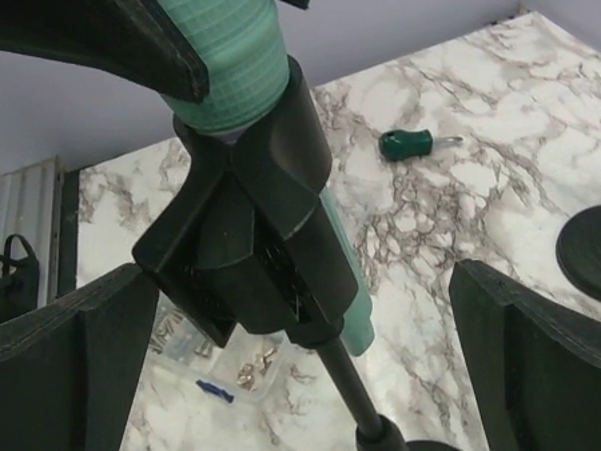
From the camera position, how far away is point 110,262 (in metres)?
0.605

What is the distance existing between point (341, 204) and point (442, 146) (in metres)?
0.143

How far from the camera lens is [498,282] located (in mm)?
116

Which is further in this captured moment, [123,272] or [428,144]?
[428,144]

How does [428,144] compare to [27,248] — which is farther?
[27,248]

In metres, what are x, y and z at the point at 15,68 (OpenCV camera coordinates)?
(-0.359, -0.198, 0.665)

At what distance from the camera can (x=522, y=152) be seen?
574 mm

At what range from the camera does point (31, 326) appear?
0.321ft

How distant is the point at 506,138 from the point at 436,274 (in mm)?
208

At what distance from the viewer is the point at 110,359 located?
0.391 feet

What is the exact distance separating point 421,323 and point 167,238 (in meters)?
0.369

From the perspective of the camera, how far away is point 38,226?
26.28 inches

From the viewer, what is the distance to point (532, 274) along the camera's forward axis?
473mm

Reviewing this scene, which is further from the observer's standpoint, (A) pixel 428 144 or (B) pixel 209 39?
(A) pixel 428 144

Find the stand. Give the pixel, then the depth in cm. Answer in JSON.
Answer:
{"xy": [254, 248], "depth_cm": 13.0}

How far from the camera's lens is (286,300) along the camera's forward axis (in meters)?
0.141

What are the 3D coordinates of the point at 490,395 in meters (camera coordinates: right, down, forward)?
(0.043, 0.038, 0.117)

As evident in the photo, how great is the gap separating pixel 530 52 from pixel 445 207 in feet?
1.003
